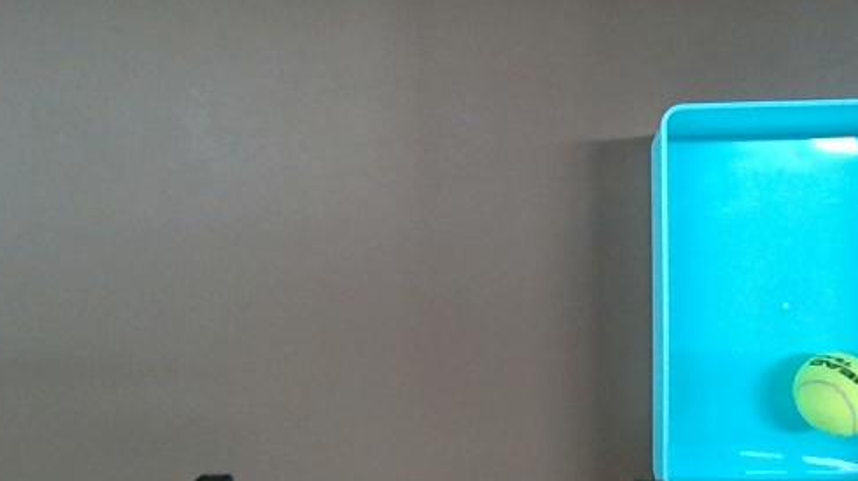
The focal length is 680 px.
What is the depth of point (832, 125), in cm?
53.7
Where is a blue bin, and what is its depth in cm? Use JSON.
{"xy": [823, 224], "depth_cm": 57.2}
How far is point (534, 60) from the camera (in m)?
0.58
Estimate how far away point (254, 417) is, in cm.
61.8
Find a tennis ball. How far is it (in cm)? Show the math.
Location: (839, 390)
Opposite edges: (827, 430), (852, 355)
Size in the image = sqrt((852 - 827)^2 + (430 - 355)^2) = 79 px
True size: about 6.2 cm
Distance = focal length * true size / size in the image = 680 * 6.2 / 79 = 53.4 cm
